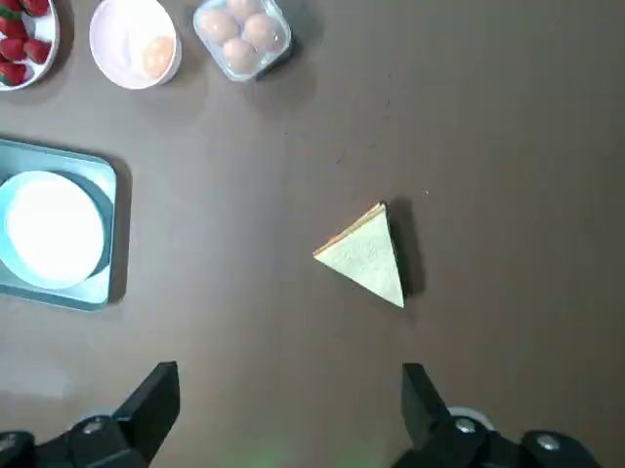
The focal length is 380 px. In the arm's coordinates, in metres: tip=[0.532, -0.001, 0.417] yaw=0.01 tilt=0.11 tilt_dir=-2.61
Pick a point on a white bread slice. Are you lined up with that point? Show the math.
White bread slice: pixel (361, 253)
Going straight down, the gripper lands at: (335, 224)
Error right in the image ≈ 0.037 m
Error up in the image ≈ -0.032 m
Image right, in the arm's axes = (cos(yaw), sin(yaw)) = (cos(0.01), sin(0.01)) = (1.000, 0.010)
Image up, in the arm's axes = (-sin(yaw), cos(yaw)) = (-0.010, 1.000)
Move = error right · image right + error up · image up = 0.037 · (1.000, 0.010) + (-0.032) · (-0.010, 1.000) = (0.037, -0.032) m
New position = tip + move = (0.532, -0.001) + (0.037, -0.032) = (0.569, -0.033) m
Length of the move = √(0.037² + (-0.032)²) = 0.049 m
Lined up (within 0.02 m)? 0.049 ≥ 0.02, so no
